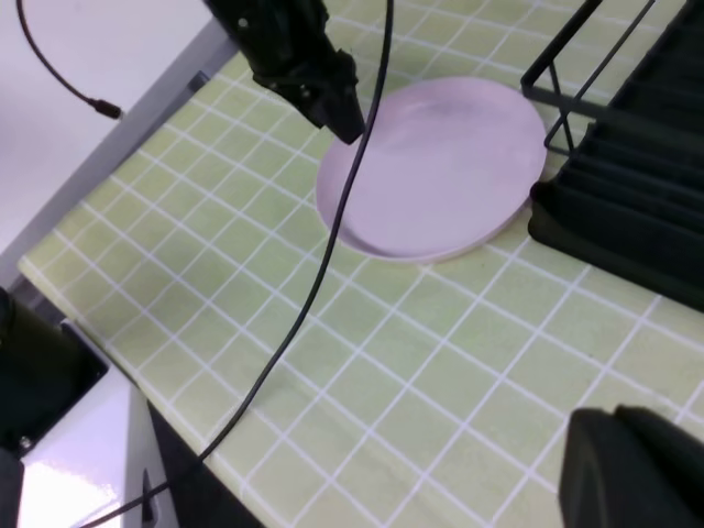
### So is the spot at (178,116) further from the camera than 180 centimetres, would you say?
no

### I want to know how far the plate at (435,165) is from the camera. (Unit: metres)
Approximately 0.583 metres.

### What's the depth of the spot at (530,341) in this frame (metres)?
It's 0.477 metres away.

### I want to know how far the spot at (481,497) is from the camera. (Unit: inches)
Roughly 17.3 inches from the viewpoint.

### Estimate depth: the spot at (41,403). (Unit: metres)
The spot at (41,403) sits about 0.575 metres away.

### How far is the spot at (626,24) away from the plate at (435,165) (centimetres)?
roughly 20.4 centimetres

